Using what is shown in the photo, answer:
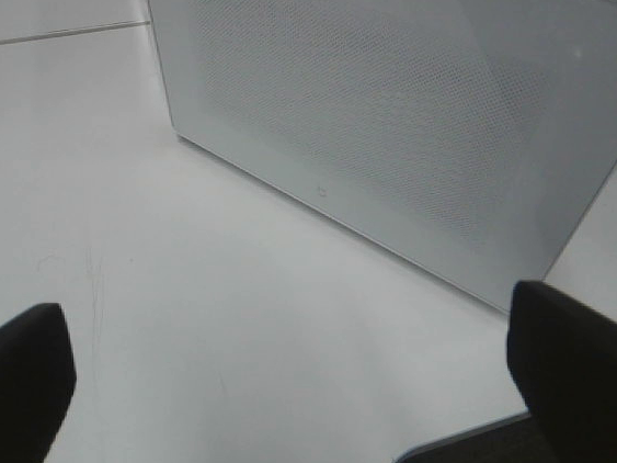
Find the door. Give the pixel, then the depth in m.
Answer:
[380,101], 0.333 m

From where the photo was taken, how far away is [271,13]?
1.109ft

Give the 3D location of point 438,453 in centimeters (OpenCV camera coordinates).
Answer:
(8.2, 13.9, 35.5)

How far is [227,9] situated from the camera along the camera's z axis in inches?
14.09

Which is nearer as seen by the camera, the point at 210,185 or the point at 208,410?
the point at 208,410

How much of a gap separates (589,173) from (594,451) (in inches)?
8.66

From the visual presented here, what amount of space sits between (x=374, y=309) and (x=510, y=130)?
0.175m

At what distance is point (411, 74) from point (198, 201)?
23.6 cm

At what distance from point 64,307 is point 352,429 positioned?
0.224 m

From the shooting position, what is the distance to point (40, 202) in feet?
1.523

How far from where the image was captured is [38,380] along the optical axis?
10.6 cm

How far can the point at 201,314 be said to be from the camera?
40.3cm

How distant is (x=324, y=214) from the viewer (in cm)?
46.0

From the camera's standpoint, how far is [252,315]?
40.5 centimetres

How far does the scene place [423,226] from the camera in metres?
0.390

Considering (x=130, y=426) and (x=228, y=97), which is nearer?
(x=130, y=426)

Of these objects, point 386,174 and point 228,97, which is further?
point 228,97

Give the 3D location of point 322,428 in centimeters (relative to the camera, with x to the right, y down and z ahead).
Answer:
(0.9, 12.5, 35.7)
